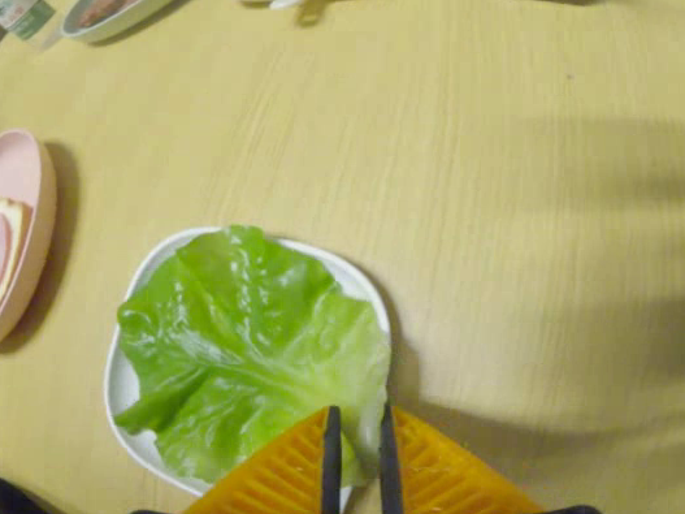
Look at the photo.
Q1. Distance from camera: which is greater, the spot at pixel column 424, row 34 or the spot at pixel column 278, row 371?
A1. spot at pixel column 424, row 34

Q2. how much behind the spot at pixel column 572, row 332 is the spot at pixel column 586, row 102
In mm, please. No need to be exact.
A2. 29

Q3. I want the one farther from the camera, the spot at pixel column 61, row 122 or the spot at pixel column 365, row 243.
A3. spot at pixel column 61, row 122

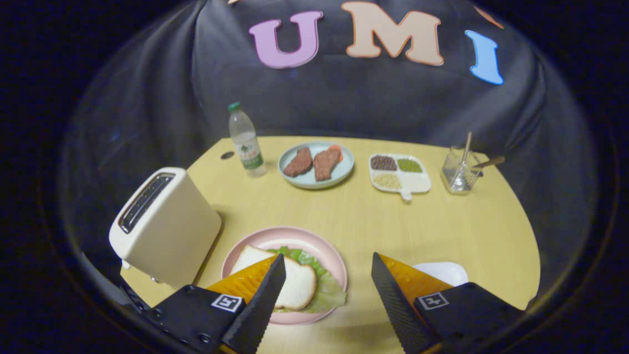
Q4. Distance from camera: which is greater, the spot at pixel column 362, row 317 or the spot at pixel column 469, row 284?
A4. spot at pixel column 362, row 317

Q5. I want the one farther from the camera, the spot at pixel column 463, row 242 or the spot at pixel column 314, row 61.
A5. spot at pixel column 314, row 61

